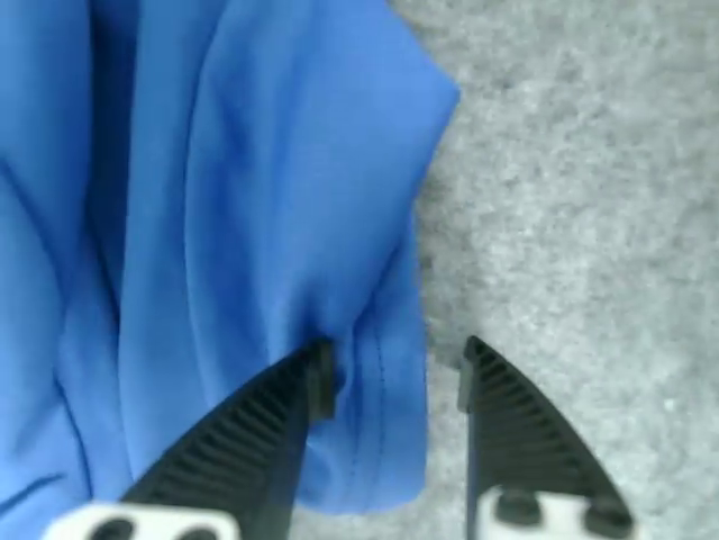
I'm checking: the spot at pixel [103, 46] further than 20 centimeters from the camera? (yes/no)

No

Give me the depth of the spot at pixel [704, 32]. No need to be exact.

10 centimeters

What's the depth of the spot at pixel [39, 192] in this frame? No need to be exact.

9 centimeters

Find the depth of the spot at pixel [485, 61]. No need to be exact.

10 centimeters

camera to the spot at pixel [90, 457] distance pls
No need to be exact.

13 centimeters

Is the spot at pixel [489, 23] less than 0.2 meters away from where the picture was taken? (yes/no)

Yes

